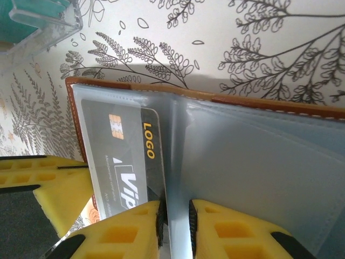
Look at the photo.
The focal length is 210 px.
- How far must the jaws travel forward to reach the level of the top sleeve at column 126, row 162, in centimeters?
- 1.6 cm
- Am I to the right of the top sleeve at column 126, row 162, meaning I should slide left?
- Yep
